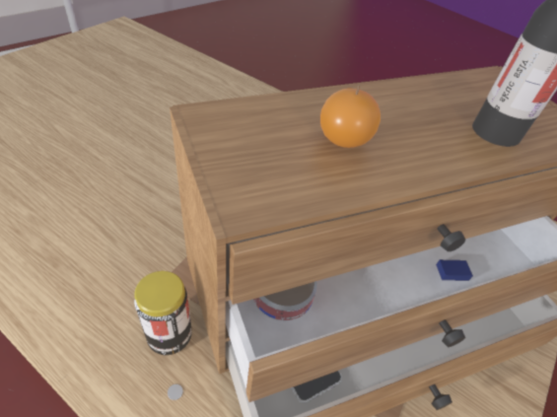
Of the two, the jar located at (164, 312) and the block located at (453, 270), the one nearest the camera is the jar.
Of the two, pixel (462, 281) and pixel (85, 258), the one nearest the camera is pixel (462, 281).
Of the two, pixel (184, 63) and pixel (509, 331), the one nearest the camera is pixel (509, 331).
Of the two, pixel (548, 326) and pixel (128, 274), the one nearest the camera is pixel (548, 326).
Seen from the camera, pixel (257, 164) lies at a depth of 41.9cm.
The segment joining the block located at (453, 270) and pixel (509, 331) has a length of 18.2cm.
